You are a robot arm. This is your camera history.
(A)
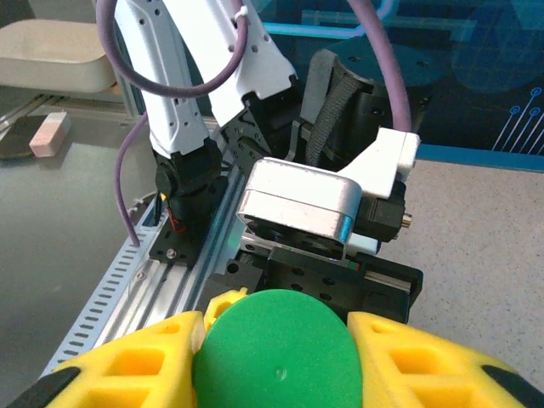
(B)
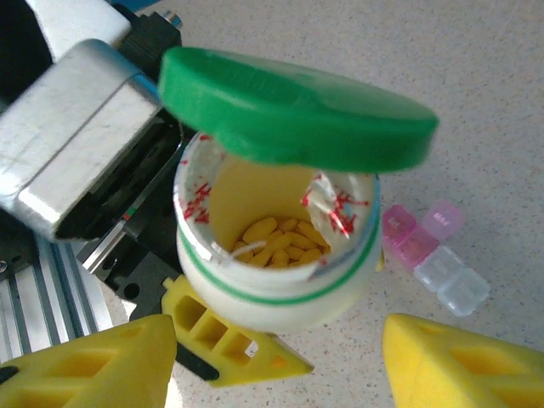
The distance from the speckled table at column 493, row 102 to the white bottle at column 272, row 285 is 46cm.
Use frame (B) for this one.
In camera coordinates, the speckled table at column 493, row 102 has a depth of 40cm.
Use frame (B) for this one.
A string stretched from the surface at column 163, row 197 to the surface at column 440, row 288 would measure 27cm.
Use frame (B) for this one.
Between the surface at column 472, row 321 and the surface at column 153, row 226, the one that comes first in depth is the surface at column 153, row 226.
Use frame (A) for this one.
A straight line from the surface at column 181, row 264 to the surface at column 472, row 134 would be 65cm long.
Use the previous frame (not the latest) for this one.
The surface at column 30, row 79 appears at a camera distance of 78cm.
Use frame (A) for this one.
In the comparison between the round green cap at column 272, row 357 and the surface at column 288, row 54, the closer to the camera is the round green cap at column 272, row 357.
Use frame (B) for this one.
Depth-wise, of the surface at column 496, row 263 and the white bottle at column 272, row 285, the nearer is the white bottle at column 272, row 285.
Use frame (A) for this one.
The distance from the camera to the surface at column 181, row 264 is 48cm.
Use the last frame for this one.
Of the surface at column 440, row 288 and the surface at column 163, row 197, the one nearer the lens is the surface at column 163, row 197.
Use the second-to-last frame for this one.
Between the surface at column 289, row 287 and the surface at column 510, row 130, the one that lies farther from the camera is the surface at column 510, row 130.
